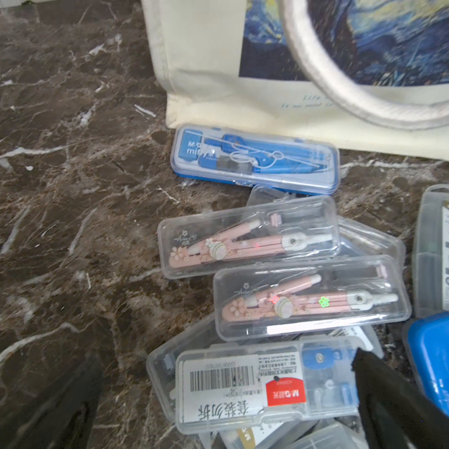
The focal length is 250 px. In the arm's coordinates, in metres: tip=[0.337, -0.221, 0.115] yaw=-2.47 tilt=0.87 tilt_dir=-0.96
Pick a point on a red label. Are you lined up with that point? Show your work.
Red label: at (286, 390)
Where the gripper would land if it went straight down: (219, 354)
Offset right in the image ≈ 0.041 m
Offset up in the image ≈ -0.018 m
Image right, in the arm's axes = (cos(yaw), sin(yaw)) = (cos(-2.47), sin(-2.47)) = (-0.783, -0.622)
Image up, in the arm's axes = (-sin(yaw), cos(yaw)) = (0.622, -0.783)
Move = offset right × image right + offset up × image up = 0.041 × (-0.783, -0.622) + (-0.018) × (0.622, -0.783) = (-0.043, -0.011) m
Goal = tip + move = (0.337, -0.221) + (-0.043, -0.011) = (0.294, -0.232) m
Length of the move = √((-0.043)² + (-0.011)²) = 0.044 m
Lined up (within 0.02 m)? 0.044 ≥ 0.02, so no
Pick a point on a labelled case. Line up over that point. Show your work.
Labelled case: at (208, 242)
Where the gripper would land if it went straight down: (219, 354)
Offset right in the image ≈ -0.009 m
Offset up in the image ≈ 0.072 m
Image right, in the arm's axes = (cos(yaw), sin(yaw)) = (cos(-2.47), sin(-2.47)) = (-0.783, -0.622)
Image up, in the arm's axes = (-sin(yaw), cos(yaw)) = (0.622, -0.783)
Move = offset right × image right + offset up × image up = -0.009 × (-0.783, -0.622) + 0.072 × (0.622, -0.783) = (0.052, -0.051) m
Goal = tip + move = (0.337, -0.221) + (0.052, -0.051) = (0.389, -0.272) m
Length of the move = √(0.052² + (-0.051)²) = 0.073 m
Lined up already (within 0.02 m)? 0.073 ≥ 0.02, so no
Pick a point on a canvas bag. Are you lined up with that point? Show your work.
Canvas bag: at (423, 50)
Where the gripper would land if it went straight down: (219, 354)
Offset right in the image ≈ 0.145 m
Offset up in the image ≈ 0.192 m
Image right, in the arm's axes = (cos(yaw), sin(yaw)) = (cos(-2.47), sin(-2.47)) = (-0.783, -0.622)
Image up, in the arm's axes = (-sin(yaw), cos(yaw)) = (0.622, -0.783)
Move = offset right × image right + offset up × image up = 0.145 × (-0.783, -0.622) + 0.192 × (0.622, -0.783) = (0.006, -0.241) m
Goal = tip + move = (0.337, -0.221) + (0.006, -0.241) = (0.343, -0.462) m
Length of the move = √(0.006² + (-0.241)²) = 0.241 m
Lined up (within 0.02 m)? 0.241 ≥ 0.02, so no
